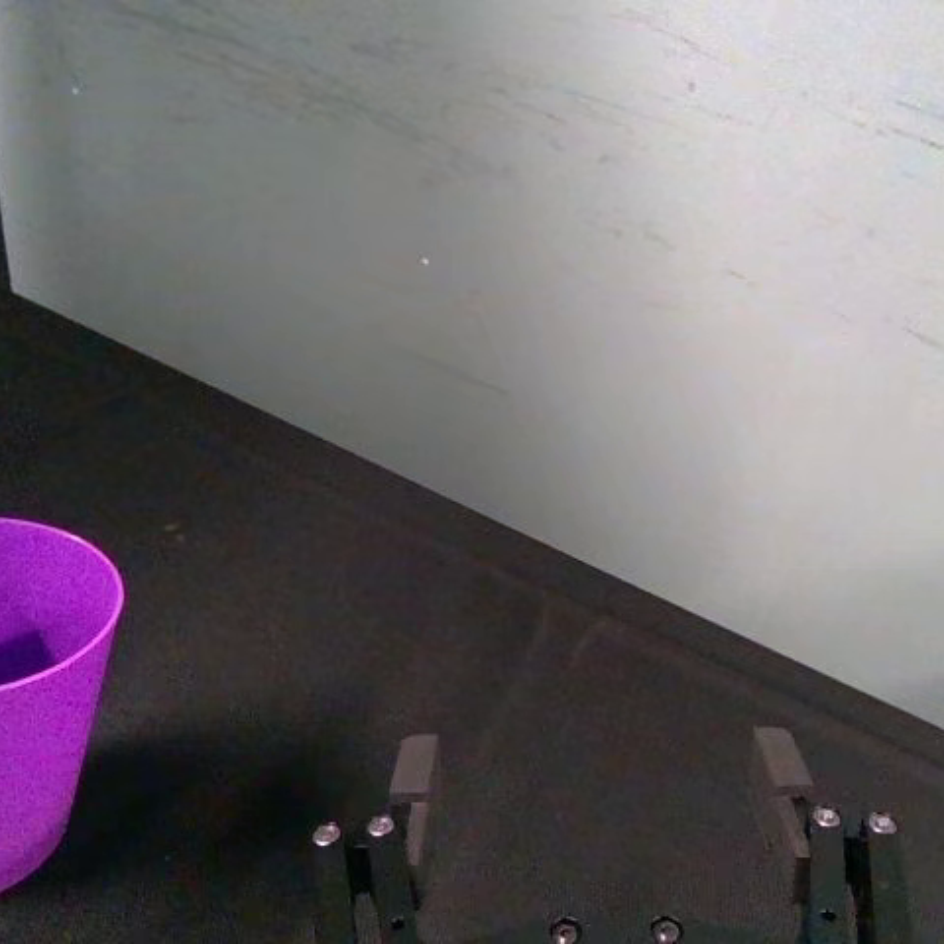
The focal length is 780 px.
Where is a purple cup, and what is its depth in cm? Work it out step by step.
Location: (16, 598)
Endpoints: (18, 522), (18, 880)
Size in pixels = 880 - 522 = 358 px
Physical size ≈ 9.7 cm
Depth = focal length × physical size / size in pixels = 780 × 9.7 / 358 = 21.1 cm
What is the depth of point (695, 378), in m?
0.68
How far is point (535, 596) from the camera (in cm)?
39.0
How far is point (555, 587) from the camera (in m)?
0.40
